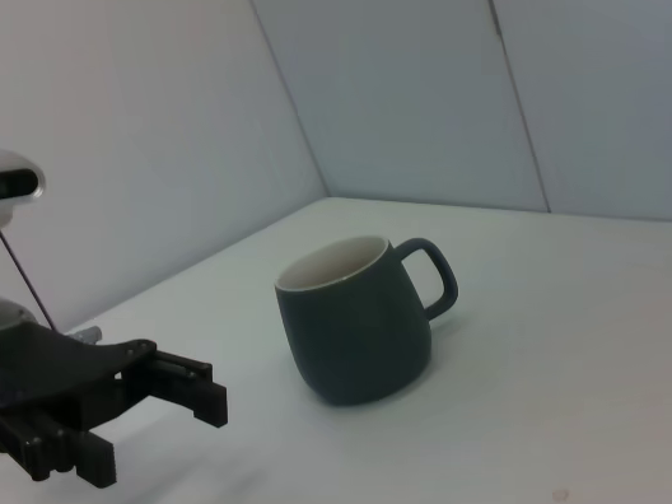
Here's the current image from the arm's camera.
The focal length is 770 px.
more distant: the spot at (220, 26) or the spot at (376, 35): the spot at (220, 26)
nearer item, the spot at (320, 236) vs the spot at (173, 458): the spot at (173, 458)
closer one (the spot at (326, 52), the spot at (483, 425)): the spot at (483, 425)
viewer distance to the spot at (586, 386): 17.2 inches
